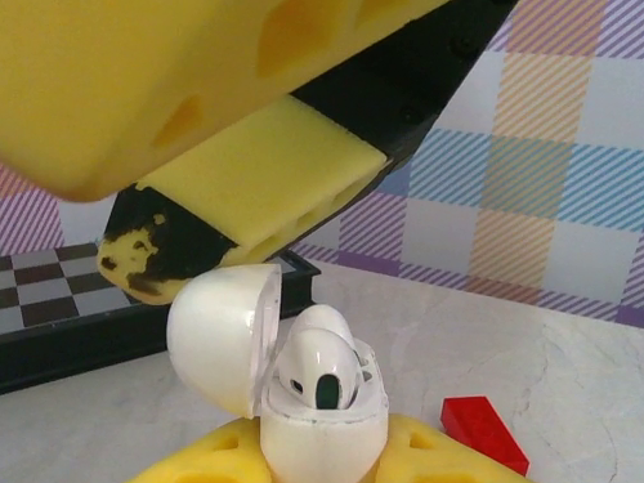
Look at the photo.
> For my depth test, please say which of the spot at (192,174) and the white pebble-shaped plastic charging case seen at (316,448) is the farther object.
The spot at (192,174)
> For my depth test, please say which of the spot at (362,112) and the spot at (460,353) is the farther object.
The spot at (460,353)
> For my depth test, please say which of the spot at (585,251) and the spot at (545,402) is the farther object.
The spot at (585,251)
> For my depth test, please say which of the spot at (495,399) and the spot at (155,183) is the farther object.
The spot at (495,399)
